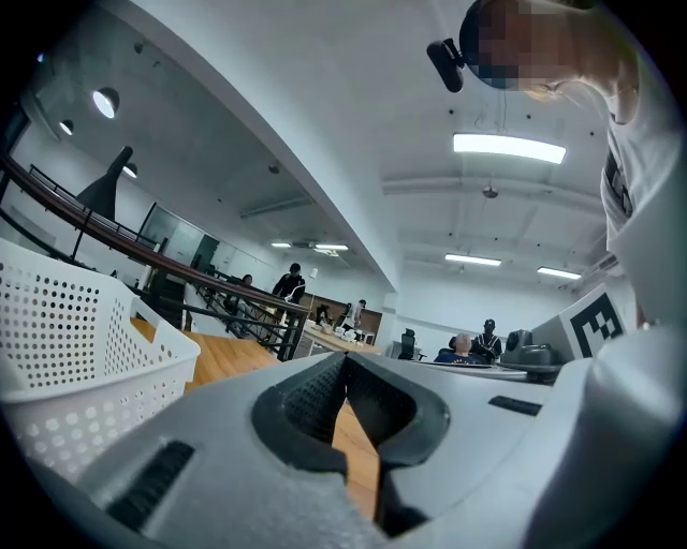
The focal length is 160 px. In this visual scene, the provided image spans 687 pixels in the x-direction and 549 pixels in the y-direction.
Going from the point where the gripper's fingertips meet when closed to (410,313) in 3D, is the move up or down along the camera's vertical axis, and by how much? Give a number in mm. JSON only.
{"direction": "down", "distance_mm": 1086}

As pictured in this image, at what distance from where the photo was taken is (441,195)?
98.50 inches

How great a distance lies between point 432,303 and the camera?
13.584 feet

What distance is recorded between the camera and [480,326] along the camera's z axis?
129.63 inches

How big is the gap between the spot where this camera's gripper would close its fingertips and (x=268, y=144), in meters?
1.626

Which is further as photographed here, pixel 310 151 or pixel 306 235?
pixel 306 235

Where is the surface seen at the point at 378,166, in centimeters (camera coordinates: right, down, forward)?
(63.4, -189.2, 250.1)

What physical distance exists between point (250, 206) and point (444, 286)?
6626 millimetres

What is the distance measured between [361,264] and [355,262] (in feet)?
0.685

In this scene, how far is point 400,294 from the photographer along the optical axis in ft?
15.304

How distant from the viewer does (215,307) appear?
10.110ft

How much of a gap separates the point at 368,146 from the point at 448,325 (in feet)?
14.554

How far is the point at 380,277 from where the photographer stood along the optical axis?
147.53 inches

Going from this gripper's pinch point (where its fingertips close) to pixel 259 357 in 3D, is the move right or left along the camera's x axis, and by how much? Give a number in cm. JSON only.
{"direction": "left", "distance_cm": 37.6}

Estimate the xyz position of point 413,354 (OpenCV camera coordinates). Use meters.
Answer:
(1.793, 2.026, 3.614)

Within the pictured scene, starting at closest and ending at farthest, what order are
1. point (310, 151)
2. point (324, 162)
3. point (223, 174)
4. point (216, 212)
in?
point (310, 151)
point (324, 162)
point (223, 174)
point (216, 212)

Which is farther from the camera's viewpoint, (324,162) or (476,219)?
(476,219)

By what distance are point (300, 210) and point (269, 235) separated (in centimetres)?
250.7

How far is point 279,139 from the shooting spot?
103.1 centimetres

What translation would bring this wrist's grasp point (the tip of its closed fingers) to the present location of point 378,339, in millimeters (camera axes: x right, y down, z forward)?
(1043, 1863, 4347)

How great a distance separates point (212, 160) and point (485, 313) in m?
8.111

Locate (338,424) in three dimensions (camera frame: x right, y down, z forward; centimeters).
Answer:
(-1.0, 42.3, 35.5)

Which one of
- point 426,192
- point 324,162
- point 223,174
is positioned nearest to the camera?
point 324,162

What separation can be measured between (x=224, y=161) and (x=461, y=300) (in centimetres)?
708.0

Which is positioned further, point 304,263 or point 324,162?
point 304,263

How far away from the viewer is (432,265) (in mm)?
4459

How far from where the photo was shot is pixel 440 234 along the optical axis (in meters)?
3.472
